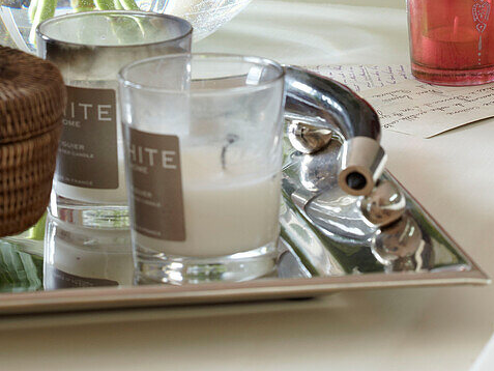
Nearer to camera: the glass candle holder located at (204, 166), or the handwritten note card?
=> The glass candle holder.
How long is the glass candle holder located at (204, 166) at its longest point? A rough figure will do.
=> About 9 cm.
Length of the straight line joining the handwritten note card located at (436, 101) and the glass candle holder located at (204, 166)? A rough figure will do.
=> About 27 cm.
